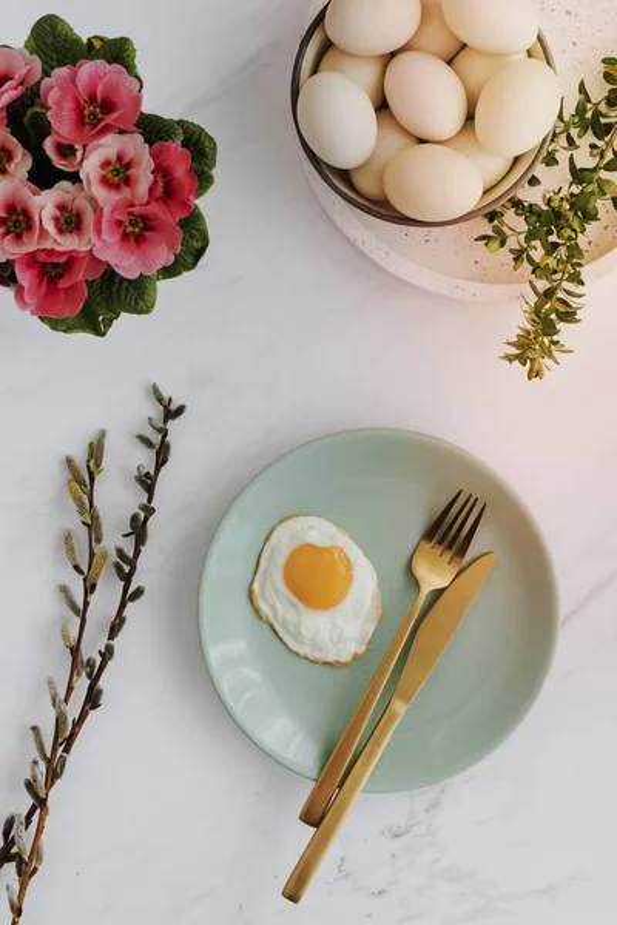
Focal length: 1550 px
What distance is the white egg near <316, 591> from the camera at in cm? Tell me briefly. 86.9 cm from the camera.
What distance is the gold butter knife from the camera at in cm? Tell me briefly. 87.0 cm from the camera.
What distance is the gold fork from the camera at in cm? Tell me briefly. 87.7 cm from the camera.
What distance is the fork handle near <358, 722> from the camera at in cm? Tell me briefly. 87.2 cm from the camera.
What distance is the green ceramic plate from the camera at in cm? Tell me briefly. 88.8 cm from the camera.
